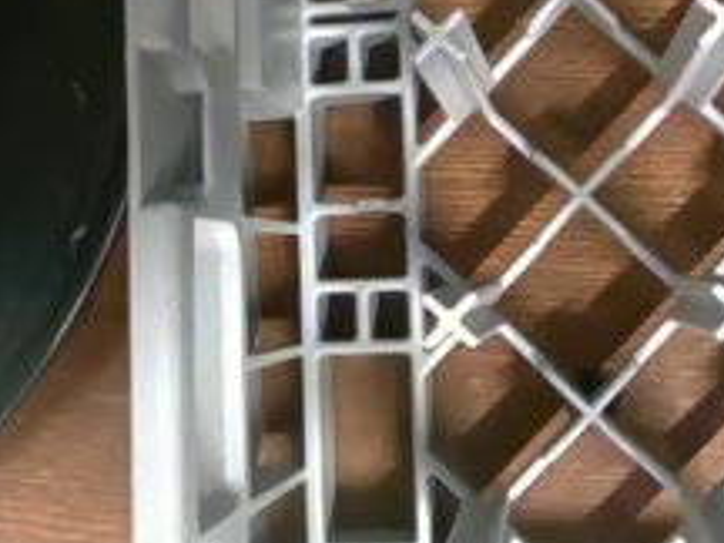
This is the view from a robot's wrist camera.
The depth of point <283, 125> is 0.294 m.
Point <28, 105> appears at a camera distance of 0.315 m.
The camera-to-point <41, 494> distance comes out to 0.319 m.
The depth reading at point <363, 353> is 0.282 m.
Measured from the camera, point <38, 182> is 0.314 m away.
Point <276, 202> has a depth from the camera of 0.294 m.
